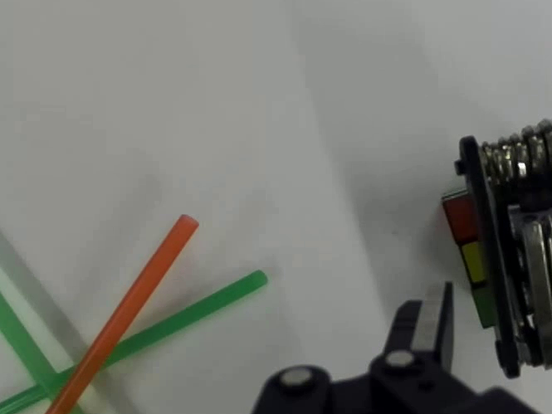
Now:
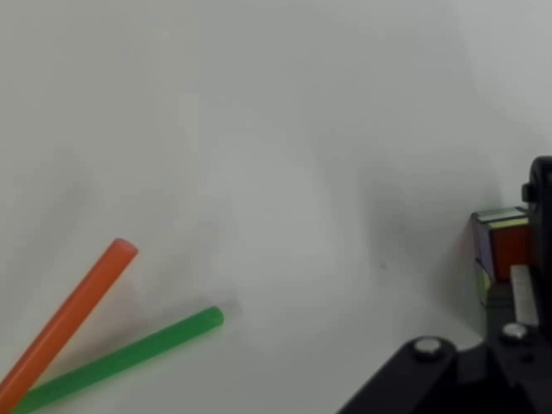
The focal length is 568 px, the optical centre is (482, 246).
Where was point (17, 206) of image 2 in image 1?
[103, 194]
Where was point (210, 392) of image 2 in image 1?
[259, 341]
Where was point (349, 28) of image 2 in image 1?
[358, 35]
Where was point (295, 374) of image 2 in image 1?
[328, 325]
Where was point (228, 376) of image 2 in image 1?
[273, 327]
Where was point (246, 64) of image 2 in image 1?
[276, 70]
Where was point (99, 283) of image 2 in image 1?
[170, 251]
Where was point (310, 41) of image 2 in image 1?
[326, 48]
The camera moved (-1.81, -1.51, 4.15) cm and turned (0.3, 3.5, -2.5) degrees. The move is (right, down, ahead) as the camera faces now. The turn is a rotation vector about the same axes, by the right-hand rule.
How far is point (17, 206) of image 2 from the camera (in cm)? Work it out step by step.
Same point in image 1: (103, 194)
Lens distortion: small
Without the rotation = (103, 194) rotated by (-0.3, -3.5, 2.5) degrees = (54, 177)
Parallax in x = 54 - 17 = 37 px
Pixels from centre = 54 - 482 = -428 px
Depth = (focal length × move right - pixels from centre × move ahead) / parallax = (568 × (-1.81) - (-428) × 4.15) / 37 = (-1028.08 - (-1776.2)) / 37 = 748.12 / 37 = 20.2 cm
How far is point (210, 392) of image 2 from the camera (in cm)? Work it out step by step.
Same point in image 1: (259, 341)
Lens distortion: small
Without the rotation = (259, 341) rotated by (-0.3, -3.5, 2.5) degrees = (214, 336)
Parallax in y = 336 - 392 = -56 px
Pixels from centre = 336 - 246 = 90 px
Depth = (focal length × move down - pixels from centre × move ahead) / parallax = (568 × (-1.51) - 90 × 4.15) / (-56) = (-857.68 - 373.5) / (-56) = -1231.18 / (-56) = 22.0 cm
